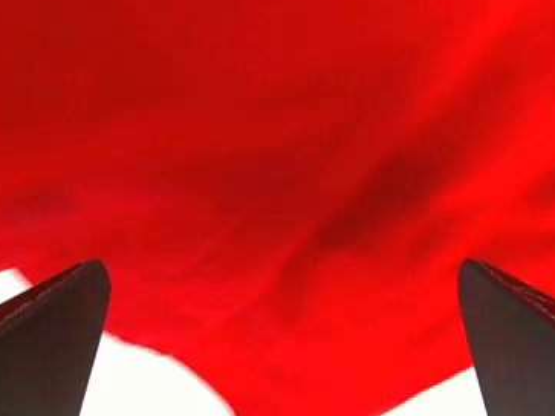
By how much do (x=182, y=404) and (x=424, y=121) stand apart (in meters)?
0.165

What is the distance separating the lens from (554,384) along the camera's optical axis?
9.4 centimetres

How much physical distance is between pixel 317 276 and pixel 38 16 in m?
0.108

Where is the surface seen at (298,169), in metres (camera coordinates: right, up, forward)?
(0.005, 0.011, 0.165)

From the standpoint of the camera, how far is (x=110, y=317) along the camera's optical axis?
0.687 feet

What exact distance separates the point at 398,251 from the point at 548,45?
0.072m

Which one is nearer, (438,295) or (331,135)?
(331,135)

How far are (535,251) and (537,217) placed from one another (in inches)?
0.56

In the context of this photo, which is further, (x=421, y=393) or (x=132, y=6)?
(x=421, y=393)

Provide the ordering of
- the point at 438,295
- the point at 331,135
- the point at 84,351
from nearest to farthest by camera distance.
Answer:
the point at 84,351 → the point at 331,135 → the point at 438,295

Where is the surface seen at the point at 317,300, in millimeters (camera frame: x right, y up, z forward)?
(12, -30, 194)

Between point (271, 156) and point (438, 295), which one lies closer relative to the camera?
point (271, 156)

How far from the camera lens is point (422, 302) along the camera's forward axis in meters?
0.192

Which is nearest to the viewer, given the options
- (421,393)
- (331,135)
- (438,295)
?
(331,135)

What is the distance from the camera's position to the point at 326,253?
181 millimetres

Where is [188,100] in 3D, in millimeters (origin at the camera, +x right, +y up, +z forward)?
(-24, 28, 152)

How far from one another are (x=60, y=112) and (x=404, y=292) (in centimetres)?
11.7

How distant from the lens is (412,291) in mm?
189

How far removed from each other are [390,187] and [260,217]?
0.040m

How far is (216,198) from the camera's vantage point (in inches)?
6.82

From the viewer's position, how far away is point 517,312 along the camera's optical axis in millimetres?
109

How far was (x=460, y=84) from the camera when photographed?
14.4cm

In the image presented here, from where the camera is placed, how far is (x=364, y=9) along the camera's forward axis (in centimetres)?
13.4
